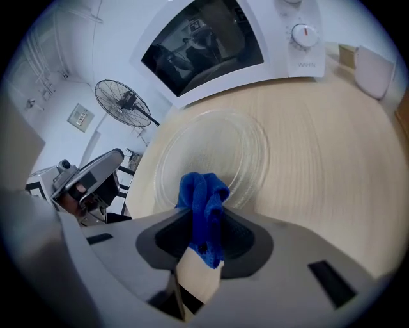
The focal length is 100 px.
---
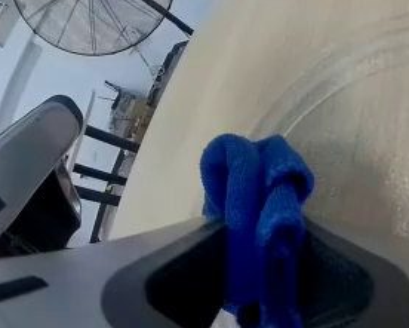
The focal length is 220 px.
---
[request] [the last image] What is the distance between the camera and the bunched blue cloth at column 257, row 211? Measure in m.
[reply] 0.101 m
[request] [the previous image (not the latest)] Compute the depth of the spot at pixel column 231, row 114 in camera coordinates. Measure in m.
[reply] 0.184 m
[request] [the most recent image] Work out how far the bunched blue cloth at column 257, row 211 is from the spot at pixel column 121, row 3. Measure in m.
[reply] 1.358 m
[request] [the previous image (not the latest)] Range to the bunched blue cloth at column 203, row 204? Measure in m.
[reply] 0.094 m
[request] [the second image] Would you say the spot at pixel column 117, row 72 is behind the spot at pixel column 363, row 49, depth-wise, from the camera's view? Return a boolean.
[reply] true
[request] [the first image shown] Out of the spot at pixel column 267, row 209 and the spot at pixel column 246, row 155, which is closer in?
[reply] the spot at pixel column 267, row 209
